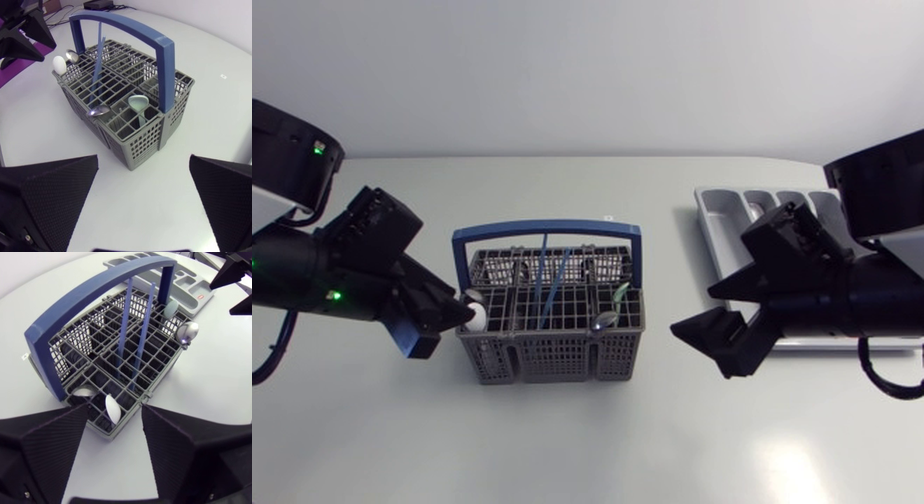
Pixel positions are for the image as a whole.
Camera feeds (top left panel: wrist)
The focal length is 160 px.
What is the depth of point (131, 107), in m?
0.198
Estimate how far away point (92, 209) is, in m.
0.228
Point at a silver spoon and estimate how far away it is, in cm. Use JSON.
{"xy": [96, 110], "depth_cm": 18.3}
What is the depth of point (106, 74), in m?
0.243
